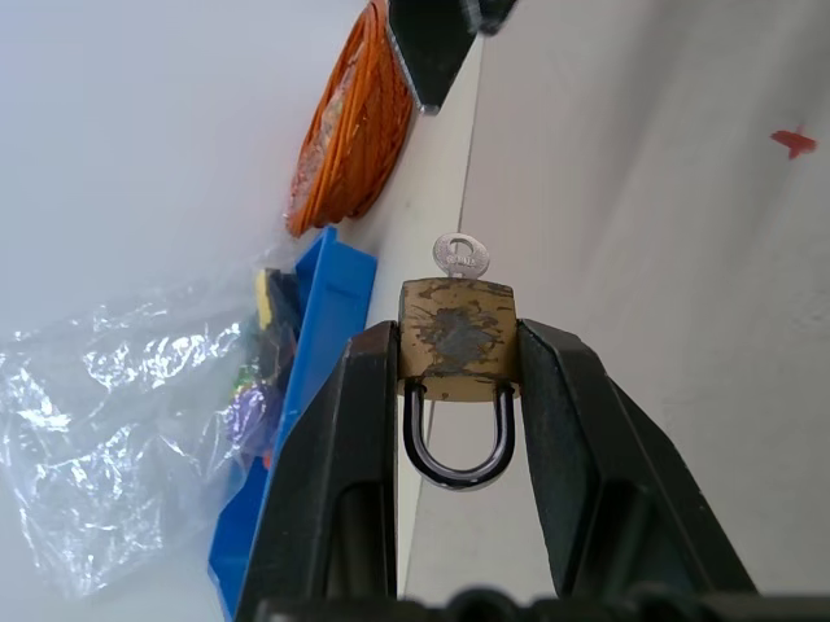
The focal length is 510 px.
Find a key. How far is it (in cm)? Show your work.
Position in the image: (459, 255)
Edges: (432, 255), (488, 255)
Apparent span = 488 - 432 = 56 px
Real span ~ 1.3 cm
Distance from the camera = focal length * real span / apparent span = 510 * 1.3 / 56 = 11.8 cm
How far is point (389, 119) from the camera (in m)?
0.491
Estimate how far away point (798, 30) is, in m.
0.160
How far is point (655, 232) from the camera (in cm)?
19.1
